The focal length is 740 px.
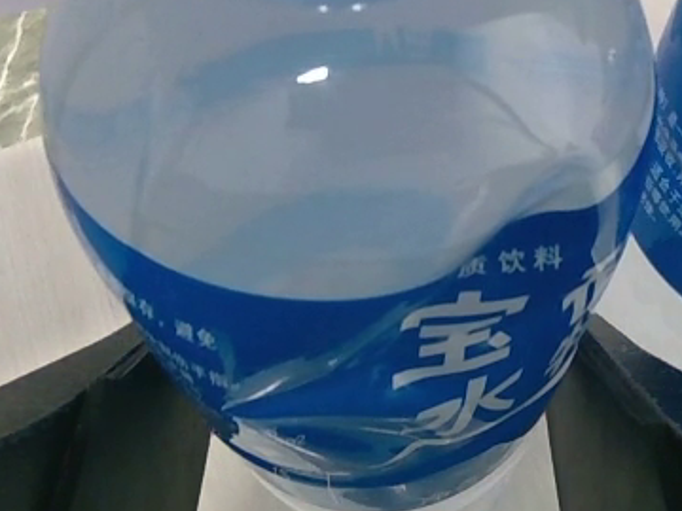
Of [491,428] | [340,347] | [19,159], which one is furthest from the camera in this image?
[19,159]

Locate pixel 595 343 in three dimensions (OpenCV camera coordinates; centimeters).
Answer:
(3.8, 1.3, 10.8)

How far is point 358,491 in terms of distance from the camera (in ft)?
0.341

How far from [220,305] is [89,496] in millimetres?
41

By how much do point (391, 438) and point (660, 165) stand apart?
0.216ft

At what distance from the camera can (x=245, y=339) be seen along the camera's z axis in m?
0.068

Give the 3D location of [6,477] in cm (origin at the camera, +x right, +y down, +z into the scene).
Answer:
(-3.1, 2.1, 7.4)

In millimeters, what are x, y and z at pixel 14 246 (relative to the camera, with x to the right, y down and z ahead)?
(-106, -3, 253)

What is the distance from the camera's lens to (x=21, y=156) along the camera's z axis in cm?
27.0

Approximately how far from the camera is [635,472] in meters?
0.082

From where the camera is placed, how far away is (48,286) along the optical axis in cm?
24.5

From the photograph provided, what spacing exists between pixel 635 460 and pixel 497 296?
0.031 m

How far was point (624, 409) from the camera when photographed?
0.087 metres

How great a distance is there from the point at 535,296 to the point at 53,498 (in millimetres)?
55

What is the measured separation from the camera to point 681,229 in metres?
0.116

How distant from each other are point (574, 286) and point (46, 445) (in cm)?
5.7

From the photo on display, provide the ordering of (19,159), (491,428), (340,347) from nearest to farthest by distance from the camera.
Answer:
(340,347), (491,428), (19,159)

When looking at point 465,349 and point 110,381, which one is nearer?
point 465,349

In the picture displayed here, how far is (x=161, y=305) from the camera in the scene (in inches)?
2.70

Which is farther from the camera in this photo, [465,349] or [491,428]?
[491,428]

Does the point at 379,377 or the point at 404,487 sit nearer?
the point at 379,377

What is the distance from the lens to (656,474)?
0.247ft

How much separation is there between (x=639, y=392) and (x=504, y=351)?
24mm
